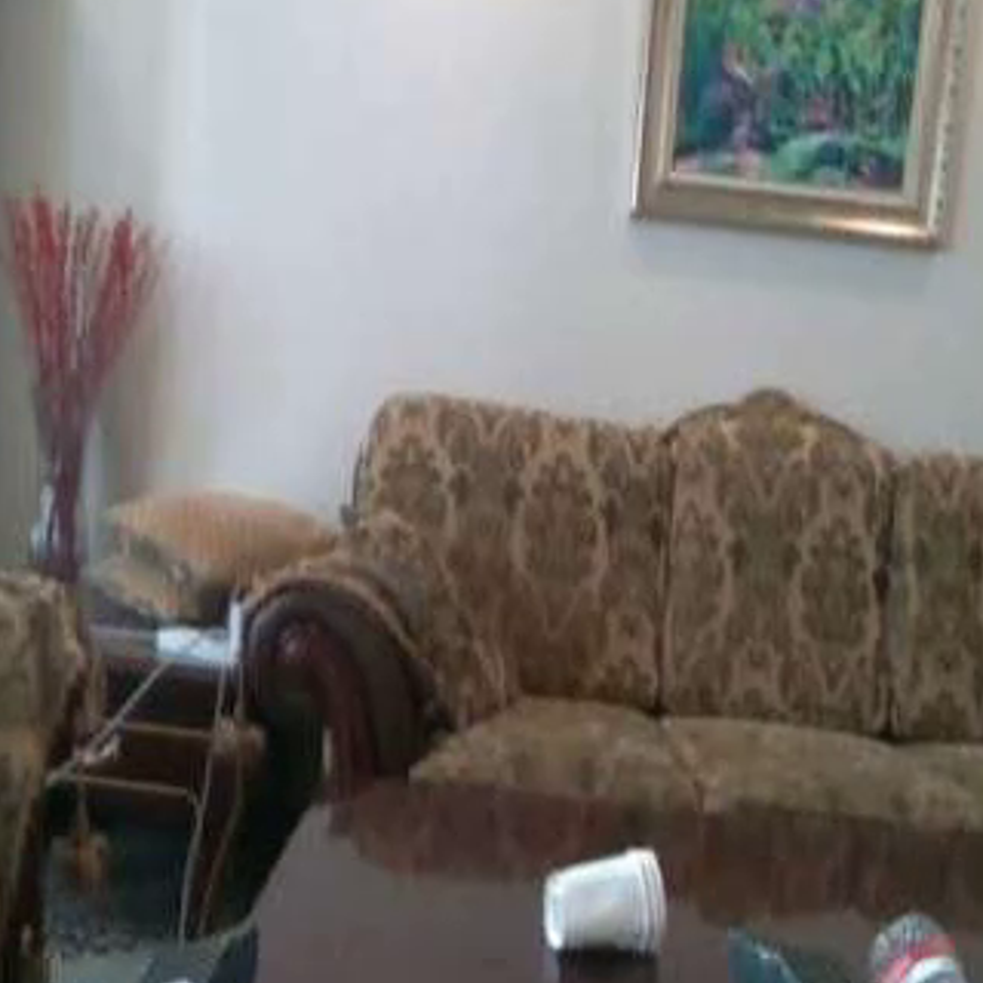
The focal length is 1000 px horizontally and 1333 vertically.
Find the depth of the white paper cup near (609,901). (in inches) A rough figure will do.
37 inches.
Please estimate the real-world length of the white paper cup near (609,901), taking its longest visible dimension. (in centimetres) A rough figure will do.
12 centimetres.
